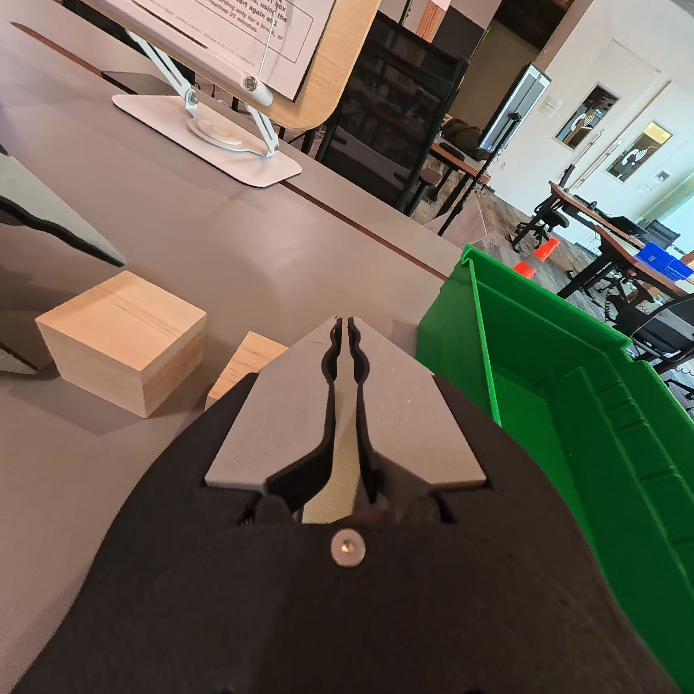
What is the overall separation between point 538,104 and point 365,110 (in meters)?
5.638

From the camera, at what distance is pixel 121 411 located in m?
0.167

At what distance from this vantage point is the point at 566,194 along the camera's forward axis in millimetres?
3237

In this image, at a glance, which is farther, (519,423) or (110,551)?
(519,423)

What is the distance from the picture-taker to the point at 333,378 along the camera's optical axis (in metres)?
0.111

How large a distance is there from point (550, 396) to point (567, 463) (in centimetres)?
8.5

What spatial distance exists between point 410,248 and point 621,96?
7010 mm

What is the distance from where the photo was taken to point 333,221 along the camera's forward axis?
43.2 cm

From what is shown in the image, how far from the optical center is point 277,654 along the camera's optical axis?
1.54 inches

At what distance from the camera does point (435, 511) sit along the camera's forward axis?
59 mm

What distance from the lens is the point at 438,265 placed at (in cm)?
49.2

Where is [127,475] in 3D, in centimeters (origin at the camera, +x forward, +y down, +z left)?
(15.1, 6.6, 11.3)

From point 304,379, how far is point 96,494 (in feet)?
0.436

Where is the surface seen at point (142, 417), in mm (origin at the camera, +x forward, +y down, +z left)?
(170, 41, 119)

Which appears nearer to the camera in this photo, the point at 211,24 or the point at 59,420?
the point at 59,420

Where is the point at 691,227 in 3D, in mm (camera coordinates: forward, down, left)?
(4550, -1869, -5370)

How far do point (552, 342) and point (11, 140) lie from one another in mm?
571

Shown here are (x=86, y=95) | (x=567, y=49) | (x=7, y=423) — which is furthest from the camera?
(x=567, y=49)

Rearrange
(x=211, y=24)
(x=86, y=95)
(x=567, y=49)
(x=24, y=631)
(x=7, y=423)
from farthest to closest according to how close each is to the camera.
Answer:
(x=567, y=49) → (x=86, y=95) → (x=211, y=24) → (x=7, y=423) → (x=24, y=631)

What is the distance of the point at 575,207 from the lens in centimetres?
334.8

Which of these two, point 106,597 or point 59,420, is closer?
point 106,597

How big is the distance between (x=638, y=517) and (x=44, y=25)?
952mm

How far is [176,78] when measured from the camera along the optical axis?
16.19 inches
